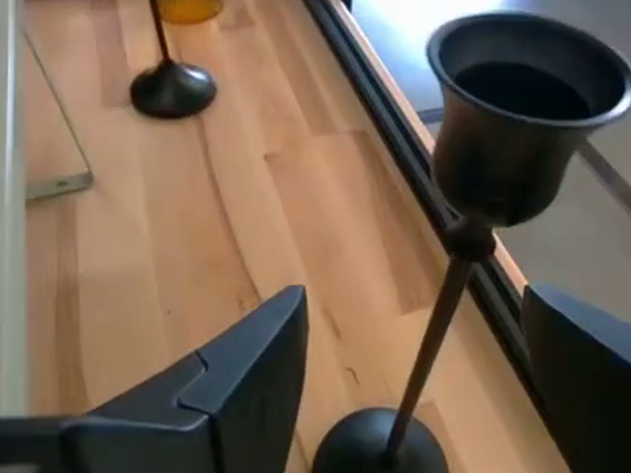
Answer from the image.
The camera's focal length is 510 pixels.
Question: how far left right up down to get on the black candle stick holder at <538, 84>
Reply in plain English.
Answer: 2 cm right and 5 cm up in the gripper's frame.

